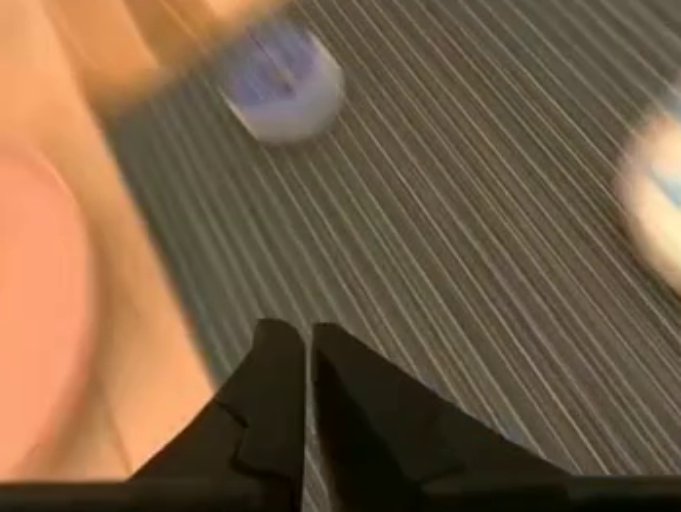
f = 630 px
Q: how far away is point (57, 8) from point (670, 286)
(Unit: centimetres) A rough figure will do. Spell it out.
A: thirty-three centimetres
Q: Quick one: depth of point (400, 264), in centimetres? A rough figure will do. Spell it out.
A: twenty-five centimetres
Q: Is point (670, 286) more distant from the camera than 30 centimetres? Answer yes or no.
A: no
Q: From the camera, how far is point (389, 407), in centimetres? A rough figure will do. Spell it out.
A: eight centimetres
